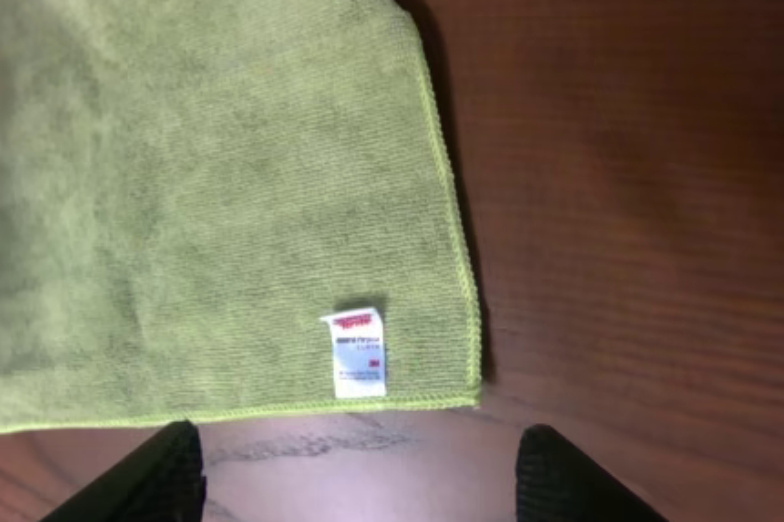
Is the green cloth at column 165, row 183 left or right of the gripper, and by how much? Tell me briefly. Answer: 8.4 cm left, roughly.
Along the approach axis only, how far from the fingertips to the white label? Answer in a sentence. Answer: I'd say 12.6 cm.
Along the approach direction, how far must the gripper still advance to reach the green cloth? Tell me briefly. Answer: Roughly 17.5 cm.
